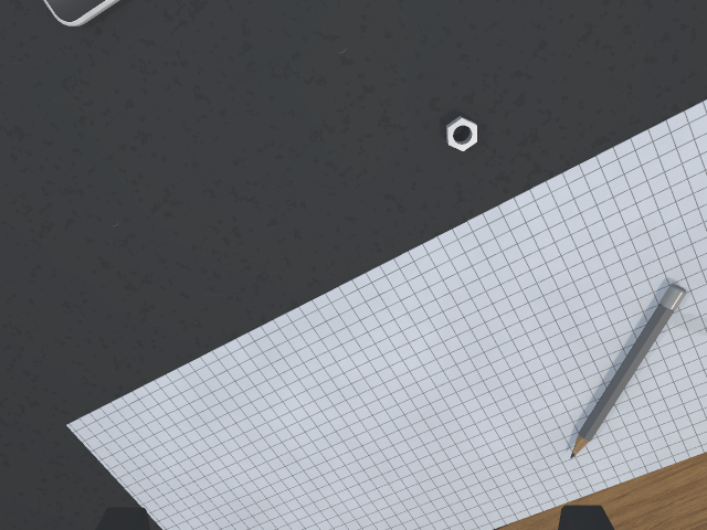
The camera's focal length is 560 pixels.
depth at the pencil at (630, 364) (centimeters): 36.4
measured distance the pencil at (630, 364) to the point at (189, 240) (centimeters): 29.3
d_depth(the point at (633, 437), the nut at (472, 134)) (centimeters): 8.4
